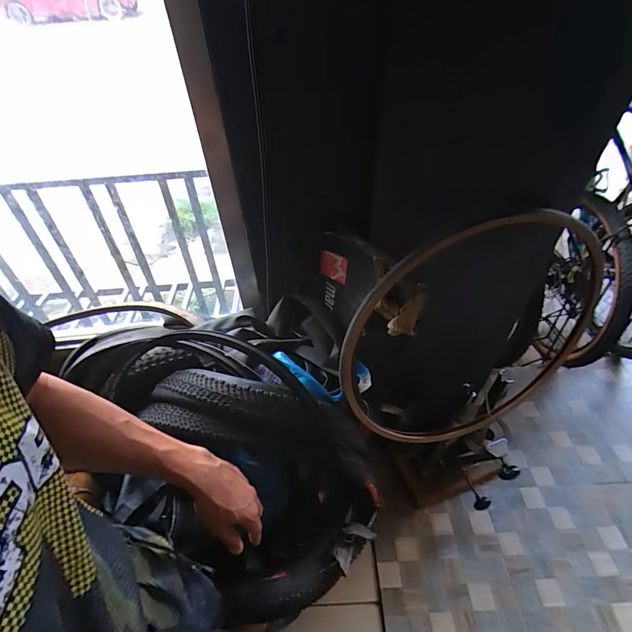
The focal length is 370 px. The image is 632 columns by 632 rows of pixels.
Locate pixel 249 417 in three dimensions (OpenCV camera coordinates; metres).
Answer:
(-0.139, 0.212, 0.771)

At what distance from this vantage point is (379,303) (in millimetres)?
763

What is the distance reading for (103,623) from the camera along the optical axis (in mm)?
267

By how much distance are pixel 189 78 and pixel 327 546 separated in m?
1.073

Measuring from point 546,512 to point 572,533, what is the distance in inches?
3.28

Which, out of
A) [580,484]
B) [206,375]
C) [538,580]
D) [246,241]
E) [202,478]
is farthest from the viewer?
[580,484]

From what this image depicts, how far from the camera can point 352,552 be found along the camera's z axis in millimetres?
925

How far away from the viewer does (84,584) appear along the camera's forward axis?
261mm

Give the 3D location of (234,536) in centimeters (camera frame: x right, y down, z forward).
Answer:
(-11.0, 29.6, 49.4)

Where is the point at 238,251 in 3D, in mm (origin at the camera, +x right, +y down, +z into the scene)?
(-203, -167, 959)

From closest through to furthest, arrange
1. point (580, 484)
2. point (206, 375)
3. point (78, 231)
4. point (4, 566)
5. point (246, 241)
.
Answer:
point (4, 566)
point (206, 375)
point (246, 241)
point (580, 484)
point (78, 231)

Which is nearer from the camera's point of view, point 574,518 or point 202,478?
point 202,478

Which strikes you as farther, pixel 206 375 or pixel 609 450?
pixel 609 450

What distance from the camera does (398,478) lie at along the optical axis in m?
1.256

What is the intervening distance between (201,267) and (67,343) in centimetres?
164.5

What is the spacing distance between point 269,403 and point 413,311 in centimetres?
34.5

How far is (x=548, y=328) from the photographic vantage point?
1.616 meters

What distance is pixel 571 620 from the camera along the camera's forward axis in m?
1.042

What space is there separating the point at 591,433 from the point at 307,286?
1.268 meters

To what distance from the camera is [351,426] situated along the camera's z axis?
87.0 cm

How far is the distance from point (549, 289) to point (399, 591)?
1278 mm

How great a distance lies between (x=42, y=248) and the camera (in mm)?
1376

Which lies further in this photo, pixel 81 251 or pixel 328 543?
pixel 81 251
